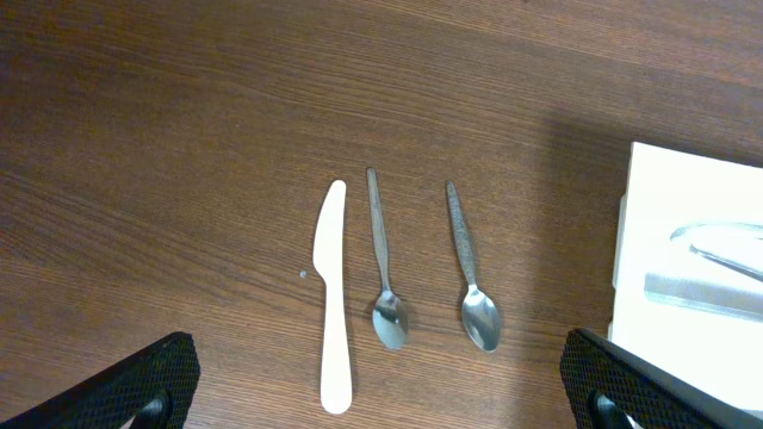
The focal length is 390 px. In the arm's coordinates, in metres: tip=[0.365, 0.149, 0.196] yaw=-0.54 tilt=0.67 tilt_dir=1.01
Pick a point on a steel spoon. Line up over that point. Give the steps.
Steel spoon: at (390, 315)
Going straight down, the gripper lands at: (375, 316)
Error right in the picture ≈ 0.011 m
Error up in the picture ≈ 0.001 m
Picture right, in the arm's axes = (cos(yaw), sin(yaw)) = (cos(-0.54), sin(-0.54)) = (0.858, -0.514)
Picture up, in the arm's axes = (-sin(yaw), cos(yaw)) = (0.514, 0.858)
Move = error right × picture right + error up × picture up = 0.011 × (0.858, -0.514) + 0.001 × (0.514, 0.858) = (0.010, -0.005) m
New position = tip + move = (0.365, 0.149) + (0.010, -0.005) = (0.375, 0.144) m
Length of the move = √(0.010² + (-0.005)²) = 0.011 m
Lined up to begin with (within 0.02 m)? 0.011 < 0.02, so yes
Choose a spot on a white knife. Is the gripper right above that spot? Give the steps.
White knife: at (329, 230)
Going straight down, the gripper lands at: (375, 316)
Error right in the picture ≈ -0.038 m
Error up in the picture ≈ 0.065 m
Picture right, in the arm's axes = (cos(yaw), sin(yaw)) = (cos(-0.54), sin(-0.54)) = (0.858, -0.514)
Picture up, in the arm's axes = (-sin(yaw), cos(yaw)) = (0.514, 0.858)
Move = error right × picture right + error up × picture up = -0.038 × (0.858, -0.514) + 0.065 × (0.514, 0.858) = (0.001, 0.075) m
New position = tip + move = (0.365, 0.149) + (0.001, 0.075) = (0.366, 0.224) m
Length of the move = √(0.001² + 0.075²) = 0.075 m
Lined up (within 0.02 m)? 0.075 ≥ 0.02, so no
